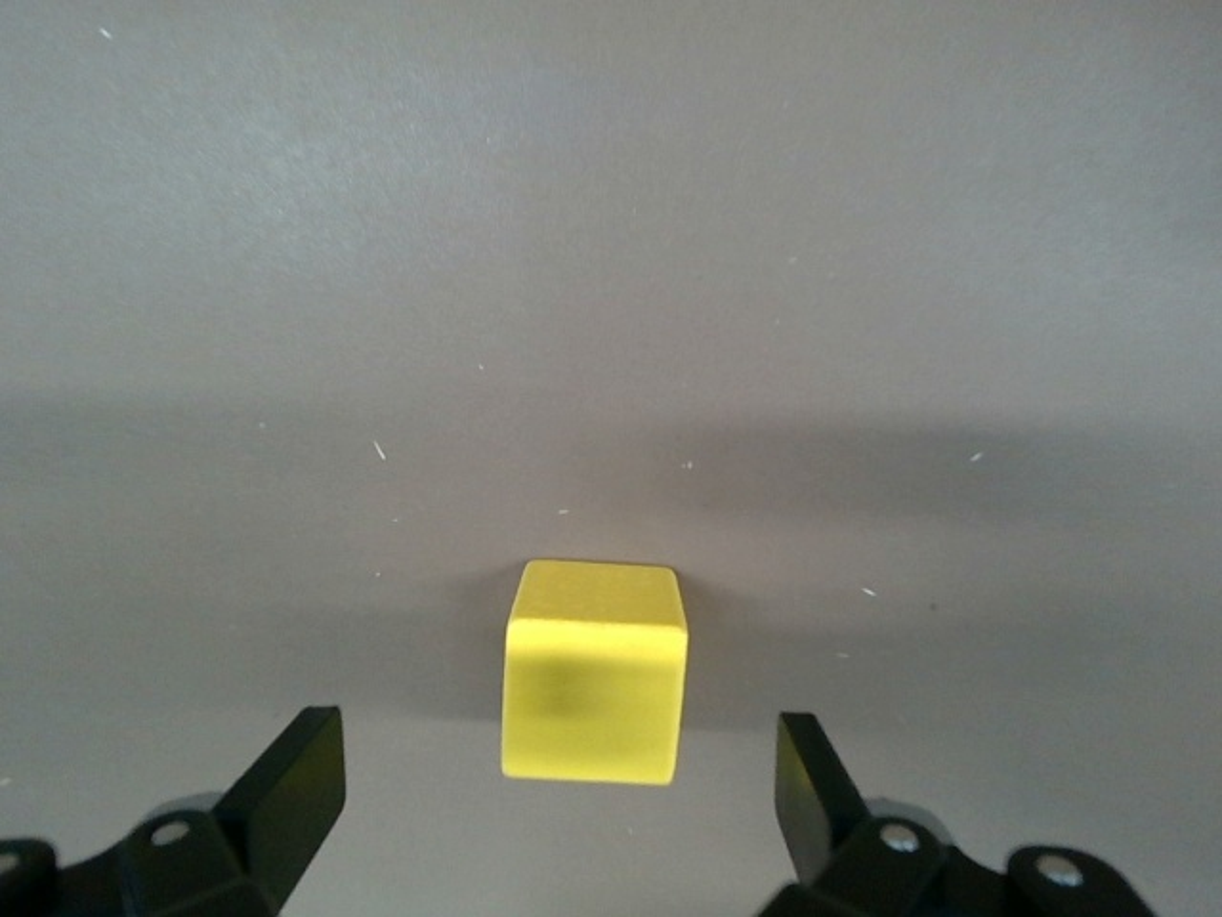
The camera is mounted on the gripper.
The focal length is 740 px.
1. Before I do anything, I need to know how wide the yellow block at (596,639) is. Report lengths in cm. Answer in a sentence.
Edge to edge, the yellow block at (596,639) spans 4.8 cm.
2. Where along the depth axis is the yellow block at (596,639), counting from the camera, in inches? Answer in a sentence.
Measured from the camera, the yellow block at (596,639) is 7.9 in away.
